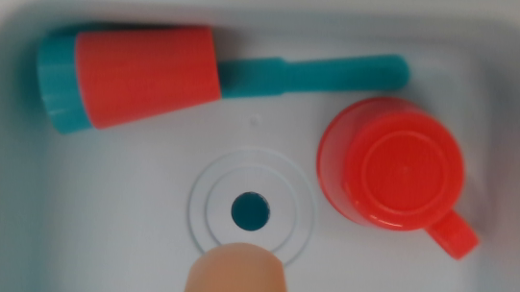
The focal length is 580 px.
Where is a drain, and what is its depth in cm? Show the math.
Location: (251, 210)
Edges: (250, 192), (250, 231)
Size in pixels = 231 − 192 = 39 px
Real size ≈ 1.8 cm
Distance from the camera = focal length × real size ÷ size in pixels = 580 × 1.8 ÷ 39 = 26.8 cm
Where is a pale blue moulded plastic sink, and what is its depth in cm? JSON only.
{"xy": [66, 263], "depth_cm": 27.2}
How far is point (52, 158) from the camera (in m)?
0.265
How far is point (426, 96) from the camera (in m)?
0.262
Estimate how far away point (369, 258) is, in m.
0.269
